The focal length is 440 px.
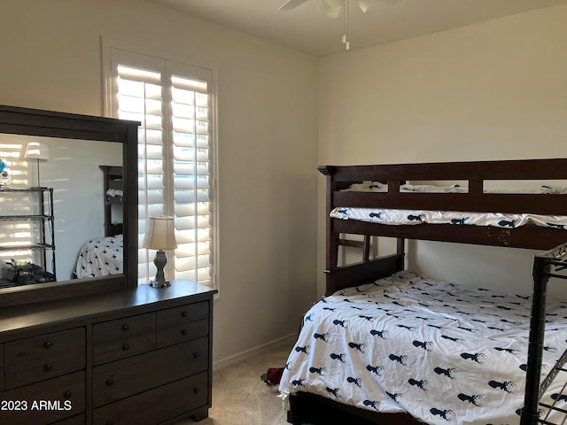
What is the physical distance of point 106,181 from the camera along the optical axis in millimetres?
2471

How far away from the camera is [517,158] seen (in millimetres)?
2988

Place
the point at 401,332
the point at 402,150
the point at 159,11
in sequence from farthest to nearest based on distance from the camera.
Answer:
the point at 402,150, the point at 159,11, the point at 401,332

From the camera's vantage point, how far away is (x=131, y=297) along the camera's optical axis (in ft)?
7.66

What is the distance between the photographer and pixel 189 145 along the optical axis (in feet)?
9.73

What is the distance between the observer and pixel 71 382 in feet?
6.57

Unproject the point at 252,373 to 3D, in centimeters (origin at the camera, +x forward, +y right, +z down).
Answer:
(318, -23, 117)

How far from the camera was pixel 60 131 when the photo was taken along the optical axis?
2279 mm

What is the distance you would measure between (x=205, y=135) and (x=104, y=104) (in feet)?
2.40

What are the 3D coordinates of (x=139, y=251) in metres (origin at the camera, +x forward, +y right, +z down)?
(2.73, -0.90, 0.24)

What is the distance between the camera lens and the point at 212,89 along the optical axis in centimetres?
310

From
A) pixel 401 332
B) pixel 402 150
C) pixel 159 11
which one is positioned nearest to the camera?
pixel 401 332

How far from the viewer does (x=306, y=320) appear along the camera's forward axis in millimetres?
2564

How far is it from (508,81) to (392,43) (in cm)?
95

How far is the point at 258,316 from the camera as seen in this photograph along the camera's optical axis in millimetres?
3551

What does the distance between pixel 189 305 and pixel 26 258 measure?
858mm

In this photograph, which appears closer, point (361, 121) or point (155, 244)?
point (155, 244)

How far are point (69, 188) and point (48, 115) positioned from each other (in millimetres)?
385

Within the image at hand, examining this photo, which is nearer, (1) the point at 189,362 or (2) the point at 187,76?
(1) the point at 189,362

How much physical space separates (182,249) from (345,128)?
1.78m

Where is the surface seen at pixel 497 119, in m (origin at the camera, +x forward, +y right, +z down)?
(3.04, 1.49, -0.65)

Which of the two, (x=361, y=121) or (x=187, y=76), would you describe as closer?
(x=187, y=76)

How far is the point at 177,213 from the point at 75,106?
2.94 feet
